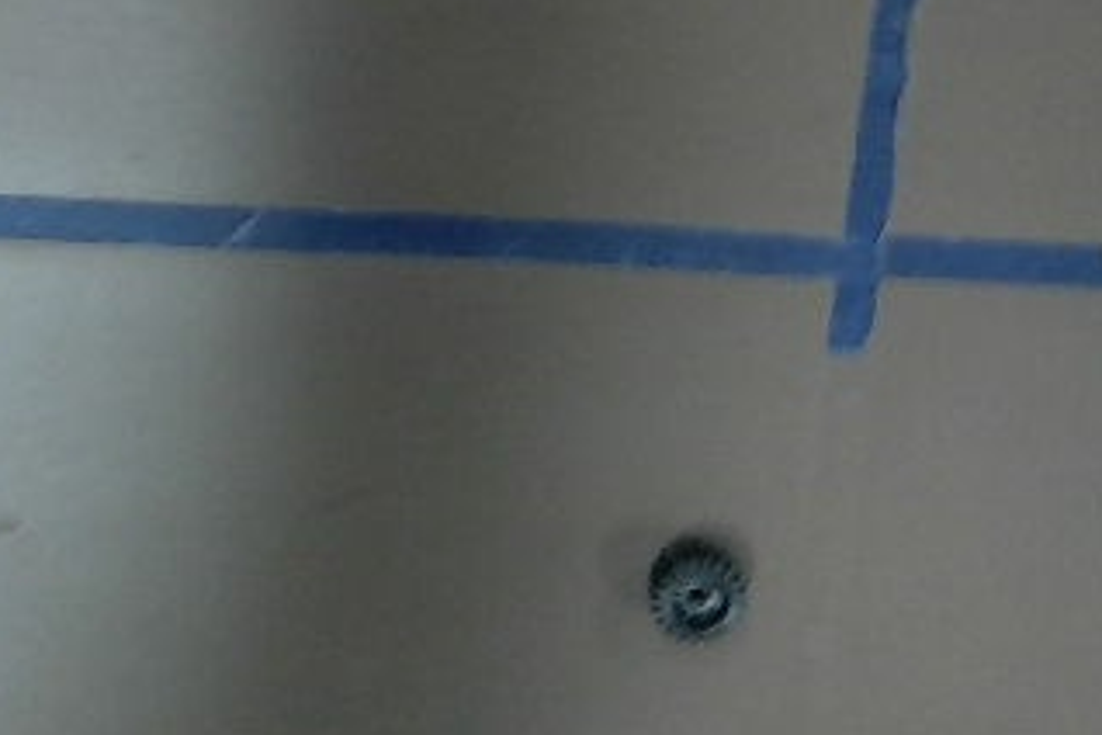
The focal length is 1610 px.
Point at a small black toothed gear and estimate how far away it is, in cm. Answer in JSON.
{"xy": [701, 587], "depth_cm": 35.9}
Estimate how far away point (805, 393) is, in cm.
35.2
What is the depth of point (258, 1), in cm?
33.6
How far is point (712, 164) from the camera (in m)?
0.343
